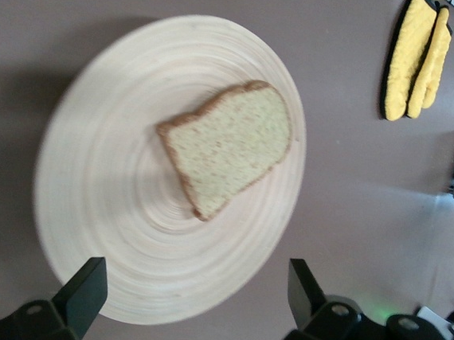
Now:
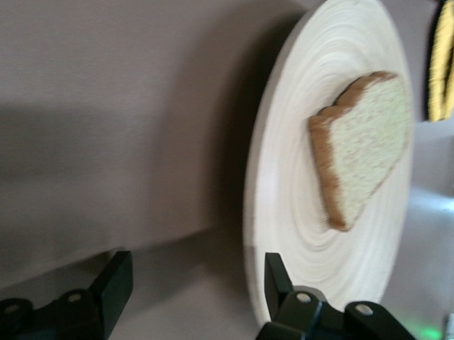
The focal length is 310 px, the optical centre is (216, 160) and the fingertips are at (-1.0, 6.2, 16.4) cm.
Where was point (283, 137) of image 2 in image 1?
[113, 141]
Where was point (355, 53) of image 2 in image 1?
[218, 66]
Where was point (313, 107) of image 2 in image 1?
[162, 113]
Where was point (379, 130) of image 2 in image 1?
[246, 136]
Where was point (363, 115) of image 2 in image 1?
[219, 122]
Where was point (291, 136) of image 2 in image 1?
[129, 139]
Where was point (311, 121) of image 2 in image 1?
[157, 126]
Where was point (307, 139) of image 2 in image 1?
[158, 141]
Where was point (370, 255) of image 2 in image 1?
[248, 242]
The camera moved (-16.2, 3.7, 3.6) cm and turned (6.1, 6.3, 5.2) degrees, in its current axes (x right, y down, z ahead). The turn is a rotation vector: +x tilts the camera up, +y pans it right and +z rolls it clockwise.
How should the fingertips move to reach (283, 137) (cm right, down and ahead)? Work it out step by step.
In image 1: (113, 141)
Lens distortion: small
Corrected for the turn = (113, 141) rotated by (-6.1, -6.3, -5.2) degrees = (74, 185)
Disparity in x = 74 - 283 = -209 px
Pixels from centre = 74 - 216 = -142 px
Depth = (focal length * move right - pixels from centre * move ahead) / disparity = (310 * (-16.2) - (-142) * 3.6) / (-209) = (-5022 - (-511.2)) / (-209) = -4510.8 / (-209) = 21.6 cm
Right of the camera = (x - centre x) * depth / focal length = (283 - 216) * 21.6 / 310 = 4.7 cm
Down from the camera = (y - centre y) * depth / focal length = (137 - 160) * 21.6 / 310 = -1.6 cm
Offset = (right, down, depth) - fingertips = (4.7, -1.6, 21.6) - (-1.0, 6.2, 16.4) = (5.7, -7.8, 5.2) cm
Would closing now pinch that exact spot? no
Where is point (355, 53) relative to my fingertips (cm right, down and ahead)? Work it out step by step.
In image 1: (218, 66)
Lens distortion: small
Corrected for the turn = (218, 66) rotated by (-6.1, -6.3, -5.2) degrees = (177, 102)
Disparity in x = 177 - 355 = -178 px
Pixels from centre = 177 - 216 = -39 px
Depth = (focal length * move right - pixels from centre * move ahead) / disparity = (310 * (-16.2) - (-39) * 3.6) / (-178) = (-5022 - (-140.4)) / (-178) = -4881.6 / (-178) = 27.4 cm
Right of the camera = (x - centre x) * depth / focal length = (355 - 216) * 27.4 / 310 = 12.3 cm
Down from the camera = (y - centre y) * depth / focal length = (53 - 160) * 27.4 / 310 = -9.5 cm
Offset = (right, down, depth) - fingertips = (12.3, -9.5, 27.4) - (-1.0, 6.2, 16.4) = (13.3, -15.7, 11.0) cm
Would closing now pinch that exact spot? no
